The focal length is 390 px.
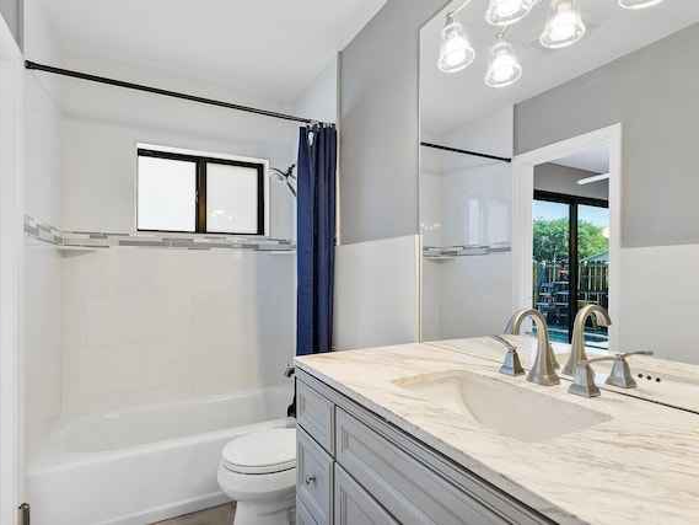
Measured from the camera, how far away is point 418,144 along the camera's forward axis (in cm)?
173

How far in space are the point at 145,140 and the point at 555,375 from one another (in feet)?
8.51

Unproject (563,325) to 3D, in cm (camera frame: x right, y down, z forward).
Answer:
(62, 18, 115)

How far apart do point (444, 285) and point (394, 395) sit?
0.72 m

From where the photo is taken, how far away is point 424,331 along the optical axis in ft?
5.48

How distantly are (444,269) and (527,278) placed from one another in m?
0.38

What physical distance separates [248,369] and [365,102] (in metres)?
1.96

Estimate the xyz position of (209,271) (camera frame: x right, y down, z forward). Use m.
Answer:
(-0.97, 0.06, 2.66)

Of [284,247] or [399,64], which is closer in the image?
[399,64]

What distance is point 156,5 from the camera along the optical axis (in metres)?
1.87

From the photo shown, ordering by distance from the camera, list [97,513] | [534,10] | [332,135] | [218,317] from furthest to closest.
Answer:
[218,317]
[332,135]
[97,513]
[534,10]

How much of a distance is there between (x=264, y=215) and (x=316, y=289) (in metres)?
0.96

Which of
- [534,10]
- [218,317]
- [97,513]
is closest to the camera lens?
[534,10]

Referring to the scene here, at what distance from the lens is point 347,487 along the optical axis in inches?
40.3

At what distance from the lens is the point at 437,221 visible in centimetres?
162

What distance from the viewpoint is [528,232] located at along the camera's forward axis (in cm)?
127

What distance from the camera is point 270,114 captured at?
7.16 ft

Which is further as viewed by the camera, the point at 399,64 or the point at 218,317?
the point at 218,317

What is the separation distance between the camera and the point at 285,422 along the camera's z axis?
2.09 m

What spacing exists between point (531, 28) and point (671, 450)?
3.98 ft

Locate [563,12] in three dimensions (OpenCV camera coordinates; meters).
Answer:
(0.62, -0.73, 1.16)

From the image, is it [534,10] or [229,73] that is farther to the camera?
[229,73]

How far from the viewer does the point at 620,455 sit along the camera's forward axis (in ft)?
2.17
